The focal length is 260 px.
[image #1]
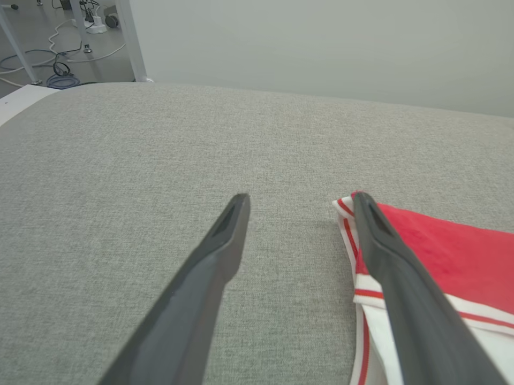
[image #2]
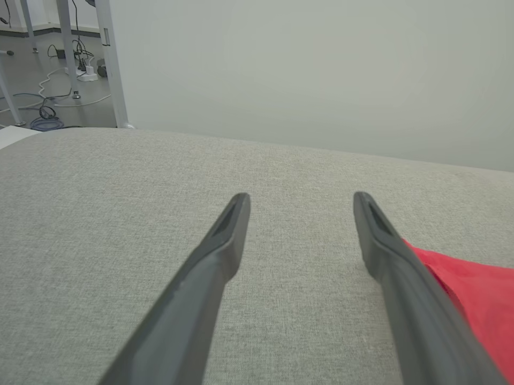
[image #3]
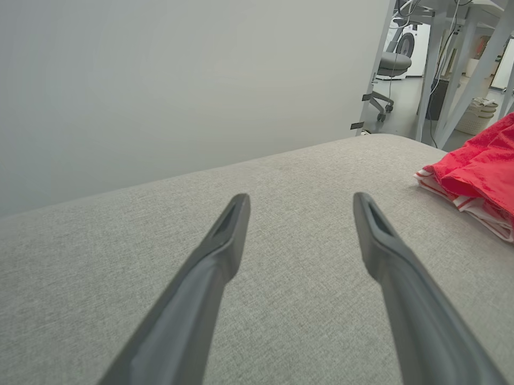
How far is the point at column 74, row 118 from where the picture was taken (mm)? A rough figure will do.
Measured from the camera, the point at column 74, row 118 is 460 mm away.
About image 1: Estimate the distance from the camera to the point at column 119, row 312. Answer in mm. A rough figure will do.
In camera coordinates, the point at column 119, row 312 has a depth of 169 mm.
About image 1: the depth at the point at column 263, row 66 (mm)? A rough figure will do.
The point at column 263, row 66 has a depth from the camera of 585 mm.
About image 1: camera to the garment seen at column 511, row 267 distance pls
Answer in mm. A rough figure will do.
From the lens, the garment seen at column 511, row 267 is about 174 mm away.
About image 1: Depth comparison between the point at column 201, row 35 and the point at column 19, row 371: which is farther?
Of the point at column 201, row 35 and the point at column 19, row 371, the one farther from the camera is the point at column 201, row 35.
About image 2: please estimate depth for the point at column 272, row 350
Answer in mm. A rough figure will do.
The point at column 272, row 350 has a depth from the camera of 178 mm.
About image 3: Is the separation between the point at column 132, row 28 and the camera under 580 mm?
Yes
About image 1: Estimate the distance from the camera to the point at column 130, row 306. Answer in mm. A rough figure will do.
The range from the camera to the point at column 130, row 306 is 171 mm.
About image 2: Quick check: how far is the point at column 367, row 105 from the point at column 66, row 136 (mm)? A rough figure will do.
The vector from the point at column 367, row 105 to the point at column 66, row 136 has a length of 600 mm.
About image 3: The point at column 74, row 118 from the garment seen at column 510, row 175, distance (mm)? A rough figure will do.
Taking depth into account, the point at column 74, row 118 and the garment seen at column 510, row 175 are 639 mm apart.
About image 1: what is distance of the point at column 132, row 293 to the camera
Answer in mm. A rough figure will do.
Seen from the camera, the point at column 132, row 293 lies at a depth of 176 mm.
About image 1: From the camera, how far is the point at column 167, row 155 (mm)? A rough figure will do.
Looking through the camera, the point at column 167, row 155 is about 263 mm away.
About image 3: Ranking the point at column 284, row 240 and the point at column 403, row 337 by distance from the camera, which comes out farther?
Comparing the point at column 284, row 240 with the point at column 403, row 337, the object at greater depth is the point at column 284, row 240.
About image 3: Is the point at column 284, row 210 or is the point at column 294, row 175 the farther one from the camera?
Of the point at column 284, row 210 and the point at column 294, row 175, the camera is farther from the point at column 294, row 175.
